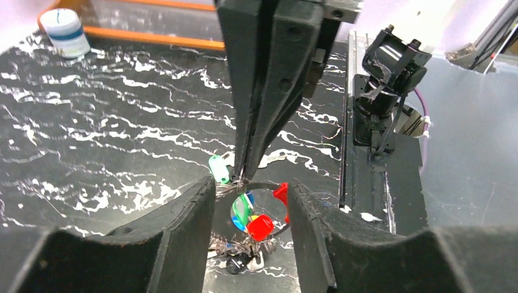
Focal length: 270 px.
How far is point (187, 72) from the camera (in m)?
0.539
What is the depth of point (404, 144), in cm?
45.7
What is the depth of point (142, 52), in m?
0.572
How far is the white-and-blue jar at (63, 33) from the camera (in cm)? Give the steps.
Actual size ≈ 6.8 cm
Edge pixels: (50, 41), (82, 24)
Size in the image = √((82 - 50)² + (41 - 24)²) = 36 px
Depth = focal length × actual size / size in the image = 270 × 6.8 / 36 = 51.0 cm
